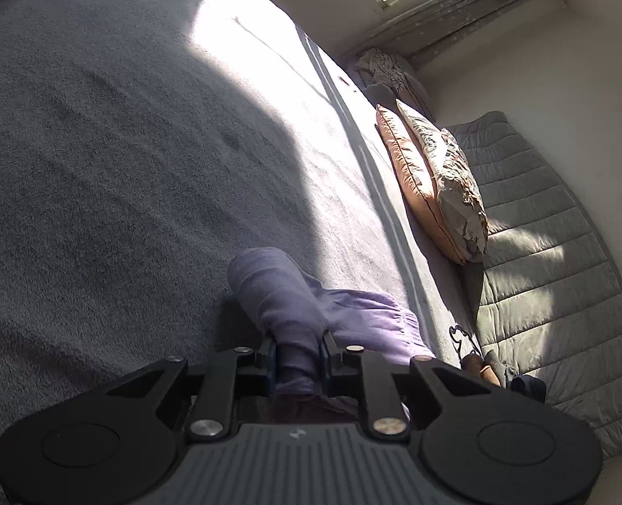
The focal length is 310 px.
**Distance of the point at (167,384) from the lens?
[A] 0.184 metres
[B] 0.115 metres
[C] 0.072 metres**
C

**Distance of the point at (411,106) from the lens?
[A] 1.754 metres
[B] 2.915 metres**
A

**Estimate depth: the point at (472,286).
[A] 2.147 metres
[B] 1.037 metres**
B

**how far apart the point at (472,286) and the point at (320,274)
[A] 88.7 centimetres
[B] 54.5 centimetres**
A

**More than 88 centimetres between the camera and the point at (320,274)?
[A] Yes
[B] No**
B

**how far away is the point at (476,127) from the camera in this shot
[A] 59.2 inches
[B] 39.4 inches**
A

